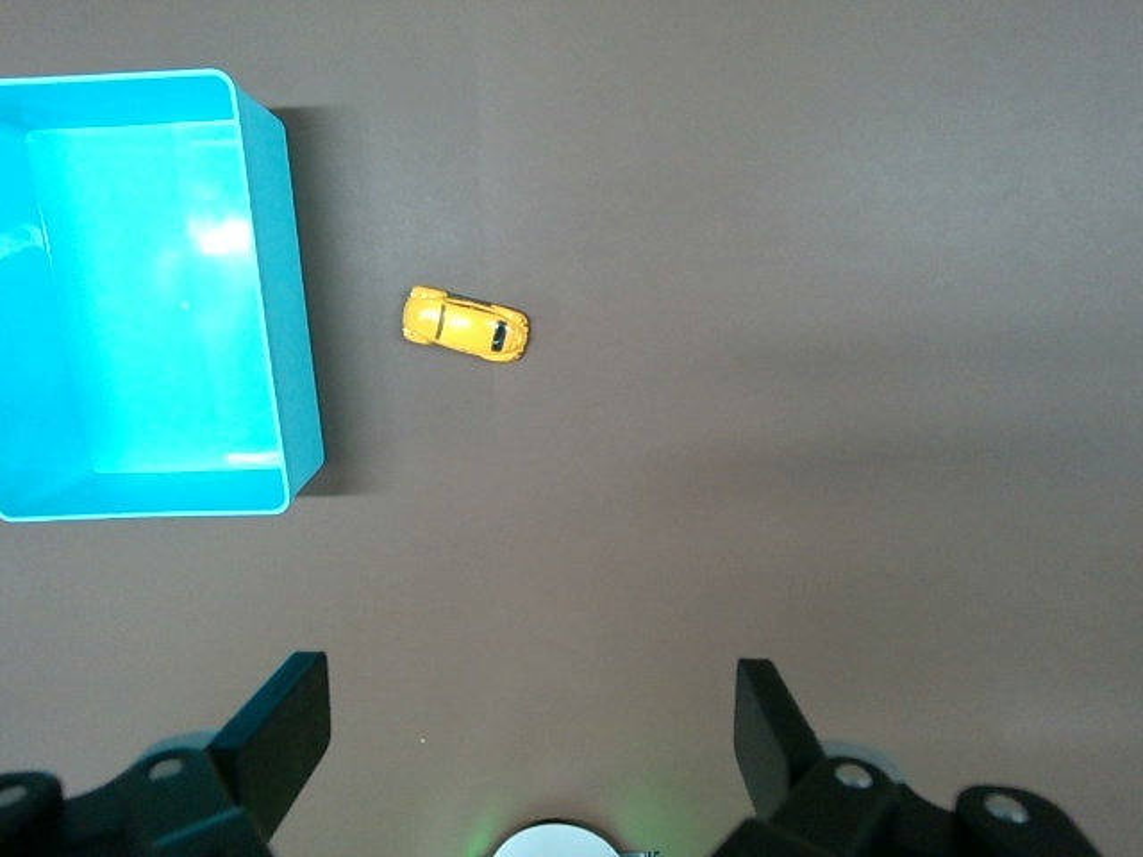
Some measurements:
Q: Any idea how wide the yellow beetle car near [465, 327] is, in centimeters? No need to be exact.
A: 4 centimeters.
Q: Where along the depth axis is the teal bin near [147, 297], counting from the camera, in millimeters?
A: 598 millimeters.
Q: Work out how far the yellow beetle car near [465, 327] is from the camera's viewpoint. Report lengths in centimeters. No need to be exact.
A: 57 centimeters.
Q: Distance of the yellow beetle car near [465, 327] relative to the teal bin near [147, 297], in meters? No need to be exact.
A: 0.29 meters.
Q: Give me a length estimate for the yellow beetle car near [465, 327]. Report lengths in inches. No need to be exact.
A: 4 inches.
